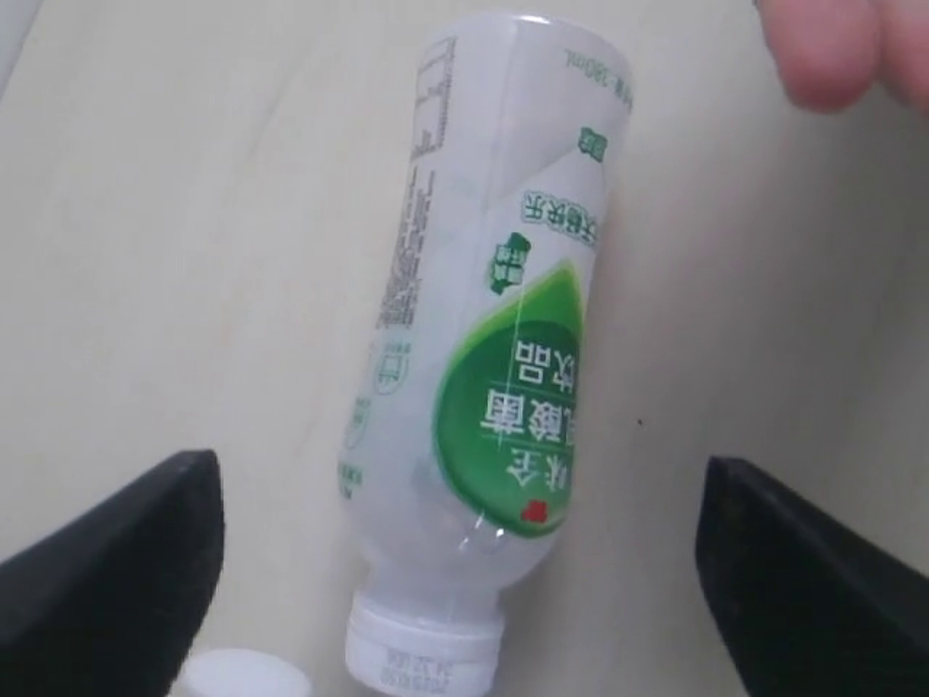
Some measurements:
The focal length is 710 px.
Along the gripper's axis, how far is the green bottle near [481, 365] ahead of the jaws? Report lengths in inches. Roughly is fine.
2 in

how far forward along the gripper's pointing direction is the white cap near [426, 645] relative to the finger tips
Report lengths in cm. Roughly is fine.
3 cm

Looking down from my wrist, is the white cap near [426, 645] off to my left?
Yes

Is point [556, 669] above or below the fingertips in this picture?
Below

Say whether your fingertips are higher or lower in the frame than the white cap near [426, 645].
Higher

